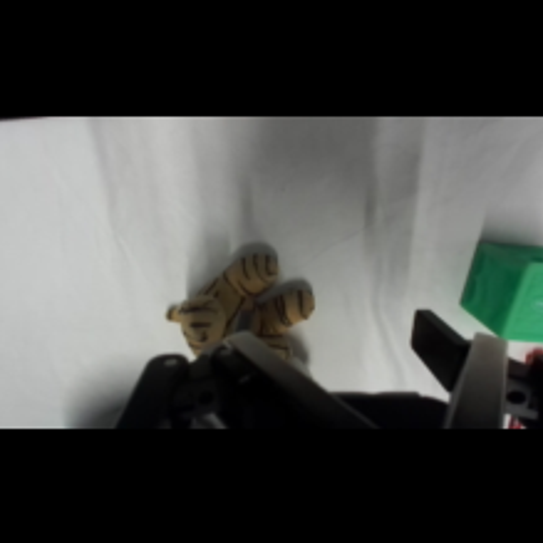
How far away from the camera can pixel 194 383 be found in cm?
10.2

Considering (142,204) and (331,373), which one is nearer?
(142,204)

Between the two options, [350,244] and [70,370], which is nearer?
[350,244]

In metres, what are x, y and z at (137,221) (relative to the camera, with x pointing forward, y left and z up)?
(0.246, 0.109, 0.040)

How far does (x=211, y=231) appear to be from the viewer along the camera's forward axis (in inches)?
9.70

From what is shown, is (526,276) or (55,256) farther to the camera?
(55,256)

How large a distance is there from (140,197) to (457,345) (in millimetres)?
233

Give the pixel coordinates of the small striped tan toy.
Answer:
(244, 306)

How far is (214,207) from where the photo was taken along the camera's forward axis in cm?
24.1

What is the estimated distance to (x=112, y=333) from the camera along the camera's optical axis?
27.6 centimetres

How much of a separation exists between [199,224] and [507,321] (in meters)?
0.237

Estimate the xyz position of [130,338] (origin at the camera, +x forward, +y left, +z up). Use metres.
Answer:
(0.277, 0.130, -0.062)

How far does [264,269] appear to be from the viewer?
0.236 m

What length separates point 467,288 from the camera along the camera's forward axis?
9.76 inches

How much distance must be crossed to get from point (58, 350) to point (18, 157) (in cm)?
17.1

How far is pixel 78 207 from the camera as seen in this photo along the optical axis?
0.800 ft

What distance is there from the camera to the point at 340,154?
0.227m

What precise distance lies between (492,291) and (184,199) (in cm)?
24.5
